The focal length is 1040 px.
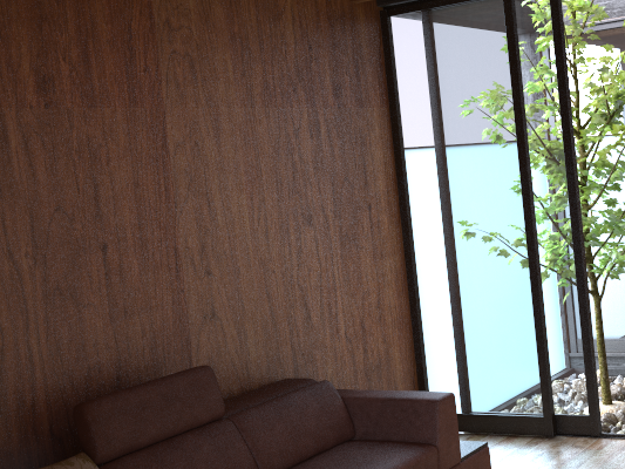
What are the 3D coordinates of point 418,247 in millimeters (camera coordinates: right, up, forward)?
(563, -72, 5522)

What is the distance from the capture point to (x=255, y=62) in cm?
465

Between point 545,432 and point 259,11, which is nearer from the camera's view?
point 259,11

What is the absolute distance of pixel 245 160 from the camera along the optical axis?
4.56 m

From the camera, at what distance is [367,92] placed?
536 centimetres

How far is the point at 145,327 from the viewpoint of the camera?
4042mm

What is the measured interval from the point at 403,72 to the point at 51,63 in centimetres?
222

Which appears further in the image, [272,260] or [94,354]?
[272,260]

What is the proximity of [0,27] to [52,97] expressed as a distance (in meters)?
0.29

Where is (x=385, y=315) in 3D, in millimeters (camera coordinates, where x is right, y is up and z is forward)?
(377, -421, 5372)

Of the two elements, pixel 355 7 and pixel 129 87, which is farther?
pixel 355 7

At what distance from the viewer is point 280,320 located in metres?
4.69

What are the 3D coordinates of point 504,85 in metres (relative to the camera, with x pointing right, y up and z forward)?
(0.96, 0.75, 5.12)

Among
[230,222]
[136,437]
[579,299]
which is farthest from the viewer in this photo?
[579,299]

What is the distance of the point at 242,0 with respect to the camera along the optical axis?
460cm

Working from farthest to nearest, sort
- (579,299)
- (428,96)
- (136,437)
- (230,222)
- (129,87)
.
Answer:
(428,96)
(579,299)
(230,222)
(129,87)
(136,437)

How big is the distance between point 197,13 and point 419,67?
1.46m

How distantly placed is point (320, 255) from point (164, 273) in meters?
1.03

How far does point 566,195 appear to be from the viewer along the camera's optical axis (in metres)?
5.03

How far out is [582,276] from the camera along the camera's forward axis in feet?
16.5

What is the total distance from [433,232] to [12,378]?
254cm

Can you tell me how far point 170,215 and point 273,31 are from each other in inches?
43.3

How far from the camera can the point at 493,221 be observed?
5.24 metres
